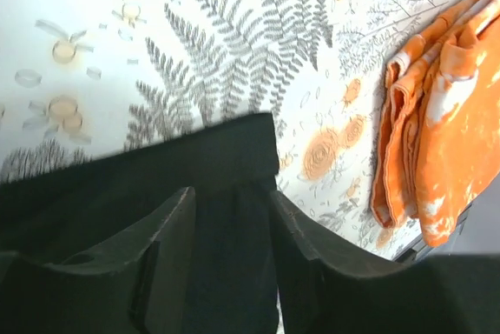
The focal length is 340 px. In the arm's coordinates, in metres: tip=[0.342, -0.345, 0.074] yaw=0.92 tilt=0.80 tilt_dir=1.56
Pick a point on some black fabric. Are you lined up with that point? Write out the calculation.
Black fabric: pixel (50, 217)
Where the gripper would land if lowered straight down: (173, 159)
Offset right in the picture: about -0.063 m
Offset up in the picture: about -0.009 m
Picture right, in the arm's axes = (cos(yaw), sin(yaw)) = (cos(0.92), sin(0.92)) = (0.606, 0.796)
Picture up, in the arm's axes = (-sin(yaw), cos(yaw)) = (-0.796, 0.606)
Move = offset right * picture right + offset up * picture up = -0.063 * (0.606, 0.796) + (-0.009) * (-0.796, 0.606) = (-0.031, -0.056) m
Target = tip + move = (0.342, -0.345) + (-0.031, -0.056) = (0.311, -0.401) m
Distance to move = sqrt((-0.031)^2 + (-0.056)^2) = 0.064 m
Lined up (within 0.02 m)? 0.064 >= 0.02, so no
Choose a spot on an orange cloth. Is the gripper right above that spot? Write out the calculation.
Orange cloth: pixel (447, 125)
Where the gripper would land if lowered straight down: (173, 159)
Offset right in the picture: about 0.221 m
Offset up in the picture: about -0.014 m, after correcting for the viewing angle (in raw pixels, the point is above the landing spot)
Picture right, in the arm's axes = (cos(yaw), sin(yaw)) = (cos(0.92), sin(0.92)) = (0.606, 0.796)
Picture up, in the arm's axes = (-sin(yaw), cos(yaw)) = (-0.796, 0.606)
Move = offset right * picture right + offset up * picture up = 0.221 * (0.606, 0.796) + (-0.014) * (-0.796, 0.606) = (0.145, 0.167) m
Target = tip + move = (0.342, -0.345) + (0.145, 0.167) = (0.487, -0.178) m
Distance to move = sqrt(0.145^2 + 0.167^2) = 0.221 m
Lined up (within 0.02 m)? 0.221 >= 0.02, so no
